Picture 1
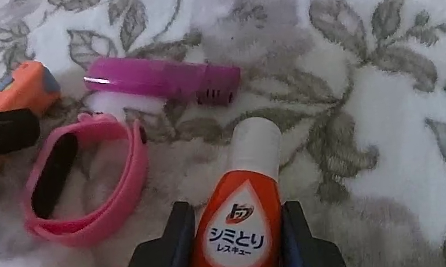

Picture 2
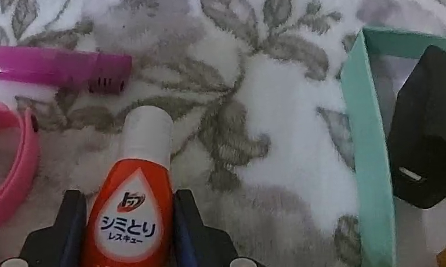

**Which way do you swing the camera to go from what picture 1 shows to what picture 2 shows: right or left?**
Right

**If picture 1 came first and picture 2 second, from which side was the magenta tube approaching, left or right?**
Right

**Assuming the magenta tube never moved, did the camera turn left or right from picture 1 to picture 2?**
Right

